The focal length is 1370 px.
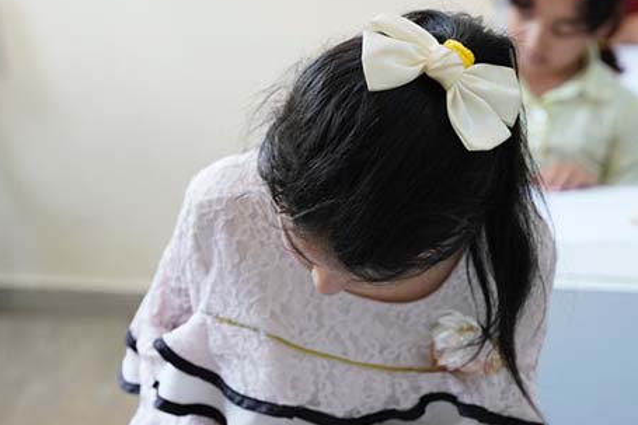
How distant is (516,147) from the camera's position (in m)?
1.18

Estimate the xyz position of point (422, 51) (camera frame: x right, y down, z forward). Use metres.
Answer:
(0.08, -0.13, 1.12)

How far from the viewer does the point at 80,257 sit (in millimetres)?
3317

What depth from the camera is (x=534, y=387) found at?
134 centimetres

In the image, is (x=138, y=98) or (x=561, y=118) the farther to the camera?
(x=138, y=98)

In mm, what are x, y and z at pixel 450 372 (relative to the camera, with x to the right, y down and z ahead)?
(123, 149, 1279)

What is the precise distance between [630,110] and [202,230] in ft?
3.49

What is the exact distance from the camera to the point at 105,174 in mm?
3231

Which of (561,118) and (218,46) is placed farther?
(218,46)

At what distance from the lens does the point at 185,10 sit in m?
3.09

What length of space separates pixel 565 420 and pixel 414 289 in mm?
561

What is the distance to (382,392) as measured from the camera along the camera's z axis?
1.28 m

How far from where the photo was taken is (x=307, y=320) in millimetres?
1267

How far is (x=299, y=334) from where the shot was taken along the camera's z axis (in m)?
1.27

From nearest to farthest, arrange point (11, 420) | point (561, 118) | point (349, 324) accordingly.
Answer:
point (349, 324), point (561, 118), point (11, 420)

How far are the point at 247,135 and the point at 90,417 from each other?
1.56 meters

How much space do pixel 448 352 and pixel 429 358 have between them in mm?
33

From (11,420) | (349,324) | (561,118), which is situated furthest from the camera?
(11,420)

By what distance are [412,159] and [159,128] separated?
2132 millimetres

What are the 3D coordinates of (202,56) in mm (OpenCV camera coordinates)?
(-264, -353, 3119)

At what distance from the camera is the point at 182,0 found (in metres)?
3.08

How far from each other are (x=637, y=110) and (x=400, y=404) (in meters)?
1.03
